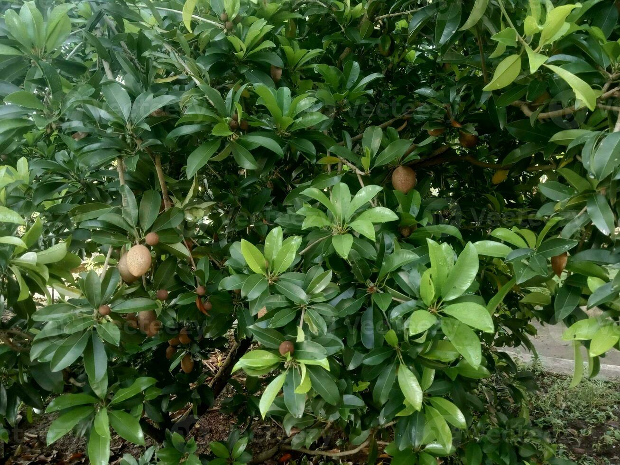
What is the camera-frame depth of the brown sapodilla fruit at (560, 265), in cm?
82.9
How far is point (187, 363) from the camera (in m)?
1.44
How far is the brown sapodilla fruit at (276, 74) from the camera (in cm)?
124.9
